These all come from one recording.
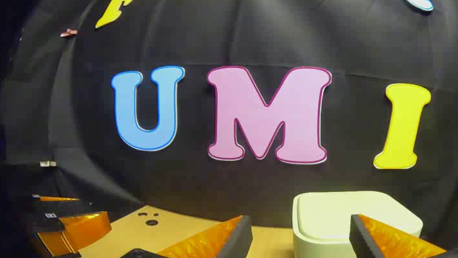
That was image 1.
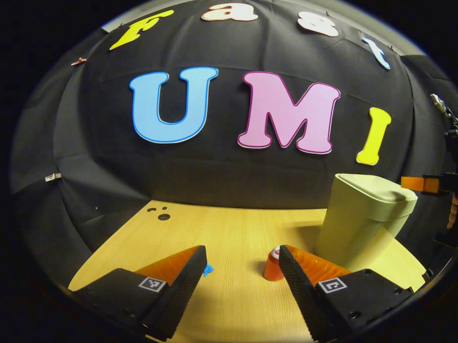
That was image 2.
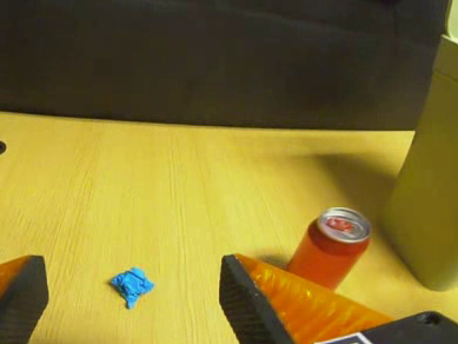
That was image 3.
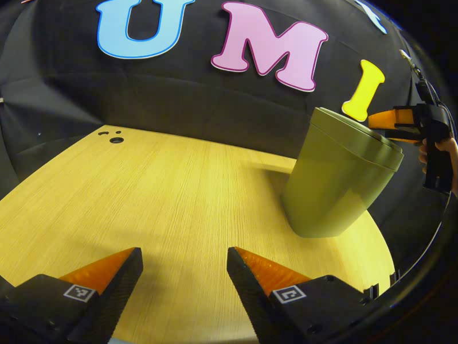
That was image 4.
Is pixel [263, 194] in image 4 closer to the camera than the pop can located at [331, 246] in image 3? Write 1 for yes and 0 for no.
0

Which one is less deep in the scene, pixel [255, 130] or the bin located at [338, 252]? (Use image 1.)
the bin located at [338, 252]

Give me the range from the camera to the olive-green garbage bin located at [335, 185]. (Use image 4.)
about 31.1 cm

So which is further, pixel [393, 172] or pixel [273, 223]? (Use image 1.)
pixel [273, 223]

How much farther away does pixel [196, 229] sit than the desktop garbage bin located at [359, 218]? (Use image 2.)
about 31.7 cm

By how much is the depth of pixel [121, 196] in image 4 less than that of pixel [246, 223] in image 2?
23.5 cm

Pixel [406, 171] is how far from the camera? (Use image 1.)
about 44.5 cm

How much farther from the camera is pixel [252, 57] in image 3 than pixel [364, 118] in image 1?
9.7 cm

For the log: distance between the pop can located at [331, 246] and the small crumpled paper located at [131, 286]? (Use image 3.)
about 18.7 cm

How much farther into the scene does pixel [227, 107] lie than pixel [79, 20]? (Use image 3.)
about 17.9 cm

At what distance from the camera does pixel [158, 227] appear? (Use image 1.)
about 72.1 cm

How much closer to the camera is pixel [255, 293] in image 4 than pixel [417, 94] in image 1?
30.5 cm

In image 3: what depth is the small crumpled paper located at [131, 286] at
about 34.1 cm

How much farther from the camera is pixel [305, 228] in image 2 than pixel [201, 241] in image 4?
21.0 cm

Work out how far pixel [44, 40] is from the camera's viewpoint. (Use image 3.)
about 46.8 cm

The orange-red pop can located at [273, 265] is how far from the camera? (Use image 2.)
about 28.6 cm

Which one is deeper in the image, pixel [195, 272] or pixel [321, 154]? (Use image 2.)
pixel [321, 154]

